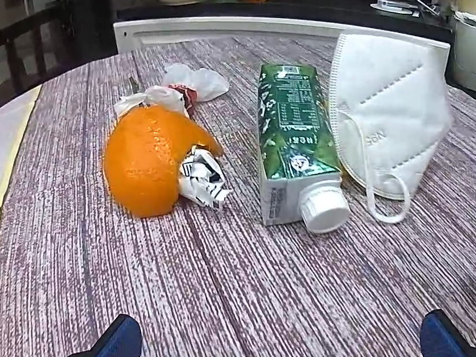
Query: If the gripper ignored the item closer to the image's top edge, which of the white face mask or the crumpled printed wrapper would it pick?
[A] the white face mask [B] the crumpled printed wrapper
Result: [B]
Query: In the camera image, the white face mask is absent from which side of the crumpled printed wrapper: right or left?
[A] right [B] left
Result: [B]
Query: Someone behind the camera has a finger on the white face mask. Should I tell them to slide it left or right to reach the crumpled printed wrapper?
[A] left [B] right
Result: [A]
